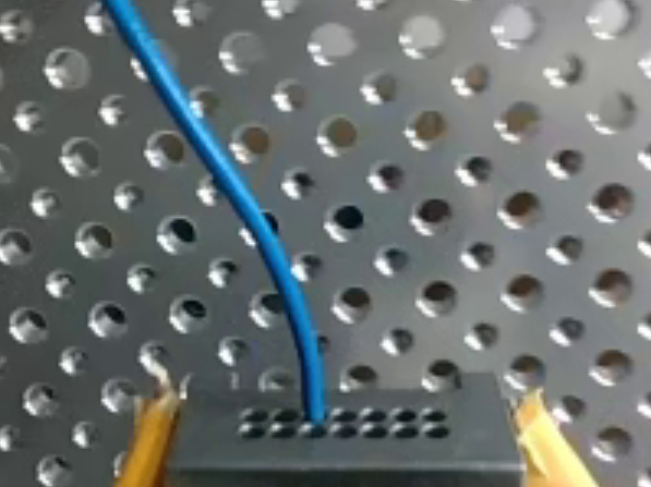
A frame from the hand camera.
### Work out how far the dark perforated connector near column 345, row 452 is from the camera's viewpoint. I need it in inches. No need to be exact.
4 inches, roughly.

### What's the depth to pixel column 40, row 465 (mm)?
Close to 252 millimetres.

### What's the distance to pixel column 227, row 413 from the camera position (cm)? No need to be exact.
12 centimetres or so.

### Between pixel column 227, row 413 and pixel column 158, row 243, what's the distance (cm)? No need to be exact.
12 centimetres

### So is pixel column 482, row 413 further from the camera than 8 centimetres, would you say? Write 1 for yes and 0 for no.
1

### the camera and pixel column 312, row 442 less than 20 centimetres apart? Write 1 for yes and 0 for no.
1

